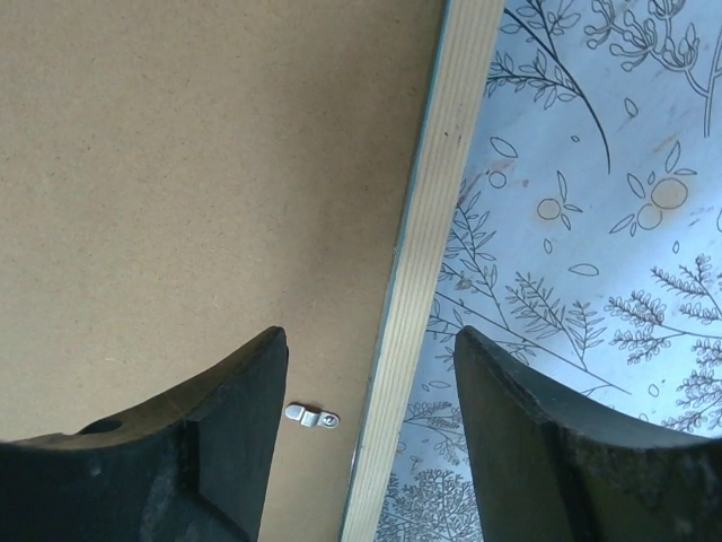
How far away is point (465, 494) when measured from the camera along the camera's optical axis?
23.6cm

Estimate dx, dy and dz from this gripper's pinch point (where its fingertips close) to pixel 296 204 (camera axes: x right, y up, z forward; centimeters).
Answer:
(-2.5, 4.3, 2.3)

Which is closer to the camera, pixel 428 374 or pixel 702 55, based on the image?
pixel 702 55

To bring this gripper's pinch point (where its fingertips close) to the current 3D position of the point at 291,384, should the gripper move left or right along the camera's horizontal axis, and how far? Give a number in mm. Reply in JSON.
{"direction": "left", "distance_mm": 31}

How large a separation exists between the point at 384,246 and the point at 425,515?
0.493 ft

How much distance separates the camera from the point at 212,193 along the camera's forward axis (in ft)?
0.562

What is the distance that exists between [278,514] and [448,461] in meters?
0.087

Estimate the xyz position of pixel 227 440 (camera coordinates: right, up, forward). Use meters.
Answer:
(-0.025, -0.031, 0.090)

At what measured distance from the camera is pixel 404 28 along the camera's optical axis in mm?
146

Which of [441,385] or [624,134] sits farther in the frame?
[441,385]

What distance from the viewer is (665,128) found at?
0.162m

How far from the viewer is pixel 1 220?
17.8 cm

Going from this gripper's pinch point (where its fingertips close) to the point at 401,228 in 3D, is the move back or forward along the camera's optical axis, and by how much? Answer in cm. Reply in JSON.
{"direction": "forward", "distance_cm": 2.0}

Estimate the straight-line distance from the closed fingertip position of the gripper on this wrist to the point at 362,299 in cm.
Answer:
3.8

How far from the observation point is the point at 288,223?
175mm

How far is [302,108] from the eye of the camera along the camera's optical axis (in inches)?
6.21

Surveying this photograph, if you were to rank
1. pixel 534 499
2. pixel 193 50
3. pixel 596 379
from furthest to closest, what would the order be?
pixel 596 379 → pixel 193 50 → pixel 534 499

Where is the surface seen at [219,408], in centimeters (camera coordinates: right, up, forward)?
(-2.5, -2.4, 8.6)

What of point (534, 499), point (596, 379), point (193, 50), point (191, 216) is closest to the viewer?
point (534, 499)

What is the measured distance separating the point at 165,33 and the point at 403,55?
7.3cm

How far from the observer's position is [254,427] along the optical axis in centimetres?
11.0

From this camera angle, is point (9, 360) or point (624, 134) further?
point (9, 360)

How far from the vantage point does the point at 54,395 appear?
21.3 centimetres

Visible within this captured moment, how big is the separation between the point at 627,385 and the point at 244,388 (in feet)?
0.574

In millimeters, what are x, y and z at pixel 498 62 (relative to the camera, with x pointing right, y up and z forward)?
(44, 67, 157)

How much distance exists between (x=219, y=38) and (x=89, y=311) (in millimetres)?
115

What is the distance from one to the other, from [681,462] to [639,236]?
0.515 feet
